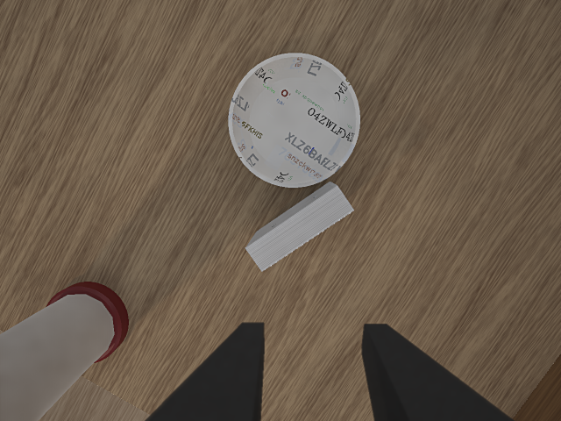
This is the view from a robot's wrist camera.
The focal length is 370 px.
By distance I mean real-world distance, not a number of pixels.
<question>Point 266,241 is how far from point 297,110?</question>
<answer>14.7 cm</answer>
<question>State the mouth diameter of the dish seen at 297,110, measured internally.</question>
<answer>12.0 cm</answer>
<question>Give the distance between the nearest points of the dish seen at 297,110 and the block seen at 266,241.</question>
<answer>0.6 cm</answer>
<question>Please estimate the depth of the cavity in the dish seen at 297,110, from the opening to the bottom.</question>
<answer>2.4 cm</answer>
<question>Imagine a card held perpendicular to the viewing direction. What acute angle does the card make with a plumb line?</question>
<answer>82°</answer>
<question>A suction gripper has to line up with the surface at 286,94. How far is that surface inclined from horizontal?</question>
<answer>0°</answer>
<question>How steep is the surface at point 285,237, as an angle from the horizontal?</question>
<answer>0°</answer>
